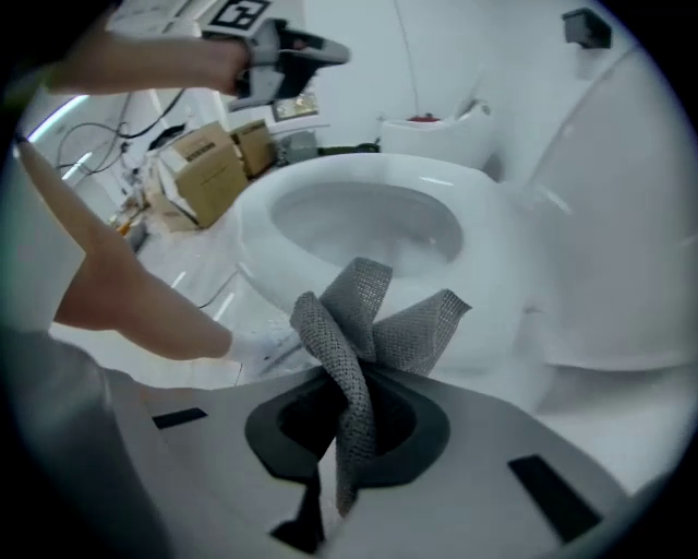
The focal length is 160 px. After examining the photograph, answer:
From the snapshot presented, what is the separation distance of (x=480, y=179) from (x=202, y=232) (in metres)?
1.664

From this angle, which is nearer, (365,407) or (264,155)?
(365,407)

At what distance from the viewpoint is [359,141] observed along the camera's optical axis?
1471 millimetres

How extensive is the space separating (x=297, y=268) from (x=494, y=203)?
0.297 meters

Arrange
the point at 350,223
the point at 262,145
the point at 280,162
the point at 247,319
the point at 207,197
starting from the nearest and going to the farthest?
the point at 350,223 < the point at 247,319 < the point at 207,197 < the point at 262,145 < the point at 280,162

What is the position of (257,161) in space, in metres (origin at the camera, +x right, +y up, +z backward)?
(-1.042, 1.313, -1.429)

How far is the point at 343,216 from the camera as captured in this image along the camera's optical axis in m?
0.359

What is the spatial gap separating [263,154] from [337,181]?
6.456ft

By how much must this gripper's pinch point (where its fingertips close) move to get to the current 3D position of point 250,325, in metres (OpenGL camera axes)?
(-0.401, -0.126, -0.477)

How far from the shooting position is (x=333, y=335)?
0.299 feet

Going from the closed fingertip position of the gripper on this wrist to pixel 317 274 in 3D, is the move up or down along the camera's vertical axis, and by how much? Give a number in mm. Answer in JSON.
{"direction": "up", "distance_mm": 60}

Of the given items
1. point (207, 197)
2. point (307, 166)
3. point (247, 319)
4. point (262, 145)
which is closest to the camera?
point (307, 166)

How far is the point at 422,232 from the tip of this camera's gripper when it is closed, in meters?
0.296

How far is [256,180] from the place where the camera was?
147.2 cm

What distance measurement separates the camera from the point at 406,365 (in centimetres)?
10.3

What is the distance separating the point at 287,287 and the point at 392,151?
1082 mm

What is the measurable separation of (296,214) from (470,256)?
32.1cm

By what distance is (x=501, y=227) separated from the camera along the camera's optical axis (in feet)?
0.580

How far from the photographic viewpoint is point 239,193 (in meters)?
1.229

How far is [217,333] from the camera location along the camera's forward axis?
315 millimetres

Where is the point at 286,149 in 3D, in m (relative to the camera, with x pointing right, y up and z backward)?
(-0.694, 1.369, -1.380)

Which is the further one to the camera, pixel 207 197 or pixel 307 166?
pixel 207 197

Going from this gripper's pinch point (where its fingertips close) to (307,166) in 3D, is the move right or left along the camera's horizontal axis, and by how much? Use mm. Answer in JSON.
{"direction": "left", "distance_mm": 88}

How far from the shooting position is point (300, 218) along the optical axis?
33.5cm

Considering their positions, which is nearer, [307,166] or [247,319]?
[307,166]

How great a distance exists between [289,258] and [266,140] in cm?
221.1

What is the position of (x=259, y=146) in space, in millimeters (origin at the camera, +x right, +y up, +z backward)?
(-1027, 1463, -1365)
